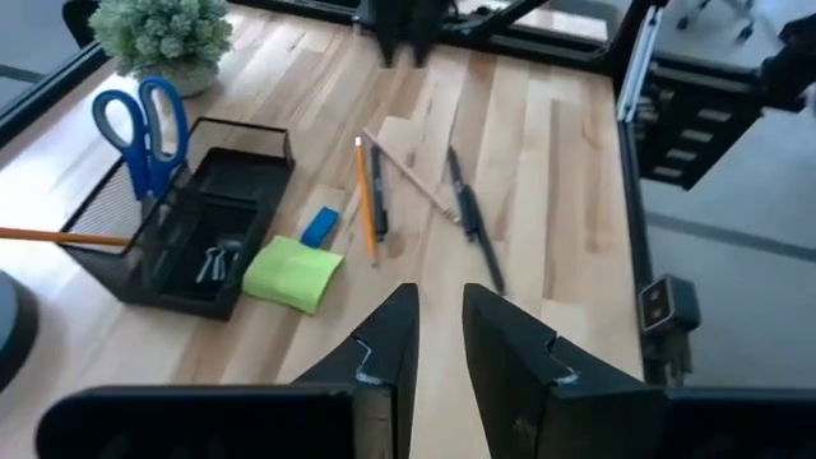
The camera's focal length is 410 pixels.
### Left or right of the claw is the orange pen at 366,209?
left

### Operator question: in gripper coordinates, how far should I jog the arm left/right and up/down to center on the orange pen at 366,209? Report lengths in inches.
left 2.4 in; down 3.0 in

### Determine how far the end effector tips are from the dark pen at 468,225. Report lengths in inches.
13.7 in

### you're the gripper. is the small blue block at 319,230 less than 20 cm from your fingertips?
nope

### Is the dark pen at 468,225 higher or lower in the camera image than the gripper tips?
higher

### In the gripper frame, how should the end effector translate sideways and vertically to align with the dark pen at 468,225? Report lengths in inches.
right 2.0 in; down 3.6 in

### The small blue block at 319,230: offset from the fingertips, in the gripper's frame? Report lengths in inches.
left 4.2 in; down 3.5 in; forward 12.2 in

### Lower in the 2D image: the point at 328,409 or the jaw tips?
the point at 328,409

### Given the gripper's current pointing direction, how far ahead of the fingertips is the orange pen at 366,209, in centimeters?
34.3 cm

